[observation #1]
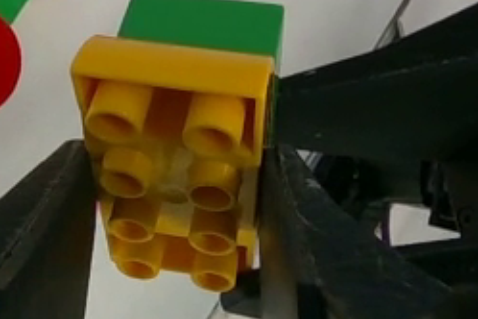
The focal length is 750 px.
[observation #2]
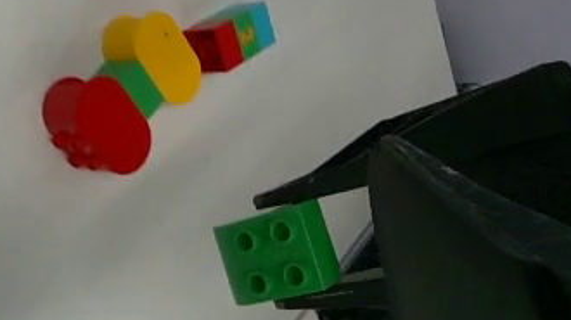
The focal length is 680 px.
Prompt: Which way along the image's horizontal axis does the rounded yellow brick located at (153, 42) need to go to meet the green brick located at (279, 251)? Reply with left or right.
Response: Right.

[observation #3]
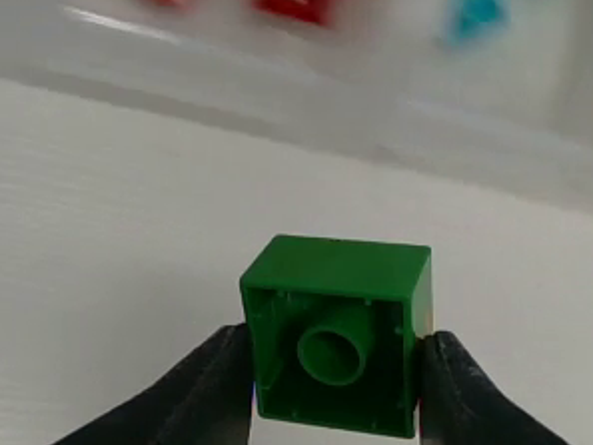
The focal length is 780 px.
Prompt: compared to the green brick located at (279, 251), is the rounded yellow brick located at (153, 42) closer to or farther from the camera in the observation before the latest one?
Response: Farther.

